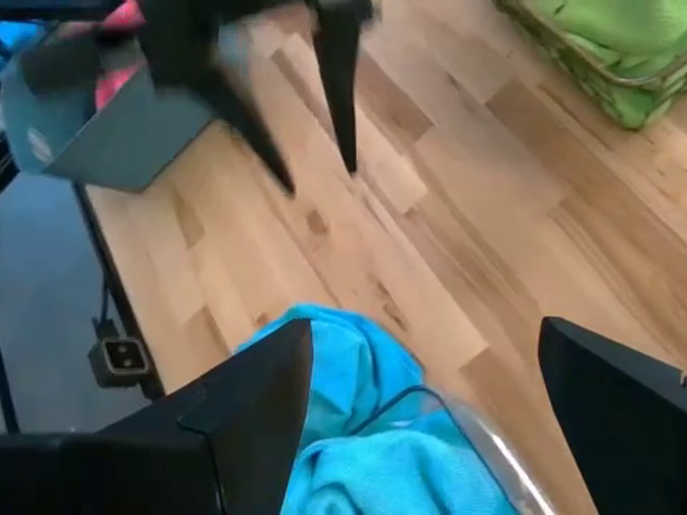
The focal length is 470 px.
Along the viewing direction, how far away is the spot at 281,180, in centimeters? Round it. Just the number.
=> 24
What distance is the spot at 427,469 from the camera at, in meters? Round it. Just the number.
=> 0.28
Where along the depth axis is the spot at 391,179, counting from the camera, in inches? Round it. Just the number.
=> 18
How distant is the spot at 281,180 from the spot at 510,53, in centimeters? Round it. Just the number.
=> 30
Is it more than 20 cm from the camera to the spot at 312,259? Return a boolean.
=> True
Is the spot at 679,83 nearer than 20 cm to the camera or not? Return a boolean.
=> False
